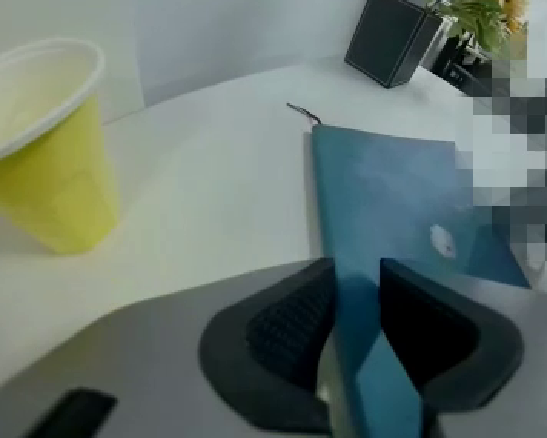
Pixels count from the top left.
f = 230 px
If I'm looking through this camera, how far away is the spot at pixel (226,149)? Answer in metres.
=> 0.168
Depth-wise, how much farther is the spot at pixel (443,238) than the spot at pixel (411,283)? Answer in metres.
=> 0.049
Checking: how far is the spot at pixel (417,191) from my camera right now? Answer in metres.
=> 0.148
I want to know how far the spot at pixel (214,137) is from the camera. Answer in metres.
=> 0.172
